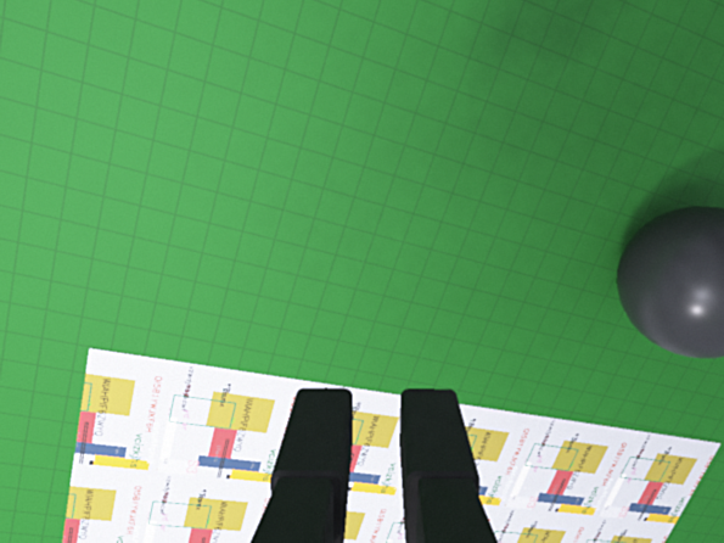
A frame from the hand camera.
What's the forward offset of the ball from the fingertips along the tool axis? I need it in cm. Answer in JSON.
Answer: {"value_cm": 8.5}
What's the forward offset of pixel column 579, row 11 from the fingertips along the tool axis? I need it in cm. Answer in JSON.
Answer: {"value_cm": 11.7}
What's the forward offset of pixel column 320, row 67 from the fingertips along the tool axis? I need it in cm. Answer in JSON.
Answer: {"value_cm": 10.6}
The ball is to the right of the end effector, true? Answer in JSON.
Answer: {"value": true}
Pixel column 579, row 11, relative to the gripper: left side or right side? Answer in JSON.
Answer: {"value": "right"}
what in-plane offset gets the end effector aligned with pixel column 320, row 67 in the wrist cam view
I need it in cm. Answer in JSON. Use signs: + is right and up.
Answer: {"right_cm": -1.9, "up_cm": 6.8}
